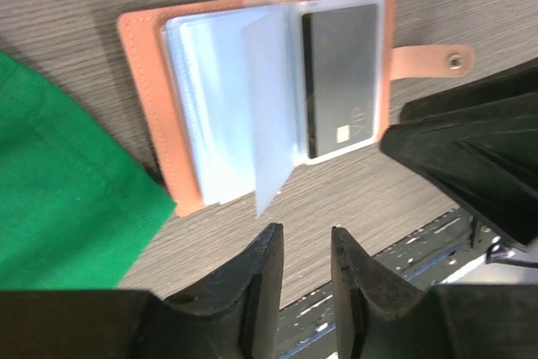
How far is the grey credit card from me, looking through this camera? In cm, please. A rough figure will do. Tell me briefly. 20cm, roughly.
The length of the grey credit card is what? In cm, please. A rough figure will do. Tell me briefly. Estimated 8cm.
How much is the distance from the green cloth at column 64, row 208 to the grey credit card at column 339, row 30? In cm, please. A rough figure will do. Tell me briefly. Estimated: 17cm.
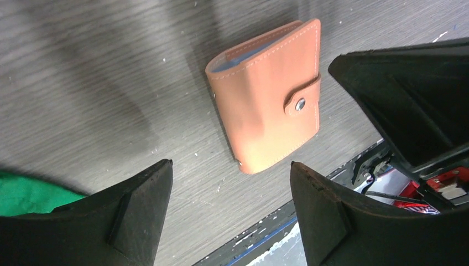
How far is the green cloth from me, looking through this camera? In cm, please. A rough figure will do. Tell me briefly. 13cm, roughly.
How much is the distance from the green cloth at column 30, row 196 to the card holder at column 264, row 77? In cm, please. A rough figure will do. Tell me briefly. Estimated: 15cm.
